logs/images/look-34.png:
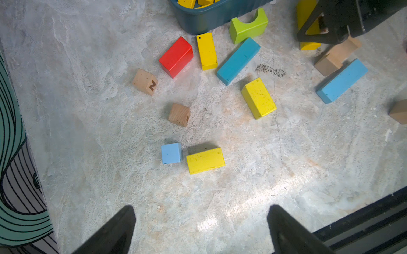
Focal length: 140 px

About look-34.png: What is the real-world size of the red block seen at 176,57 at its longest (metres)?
~0.061 m
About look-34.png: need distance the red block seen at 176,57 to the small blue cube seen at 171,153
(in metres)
~0.155 m
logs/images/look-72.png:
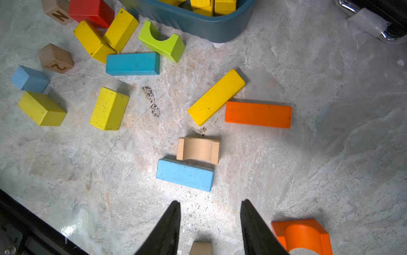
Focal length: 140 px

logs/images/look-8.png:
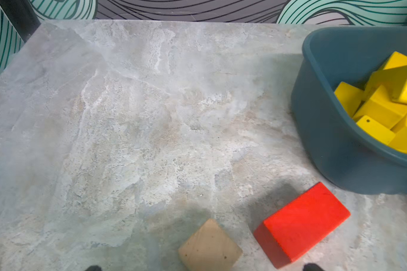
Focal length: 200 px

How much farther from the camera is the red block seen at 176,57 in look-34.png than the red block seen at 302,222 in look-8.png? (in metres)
0.118 m
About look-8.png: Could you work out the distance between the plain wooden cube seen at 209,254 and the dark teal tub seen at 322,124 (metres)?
~0.128 m
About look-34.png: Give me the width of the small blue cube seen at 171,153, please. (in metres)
~0.032 m
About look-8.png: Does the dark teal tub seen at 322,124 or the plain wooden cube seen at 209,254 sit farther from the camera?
the dark teal tub
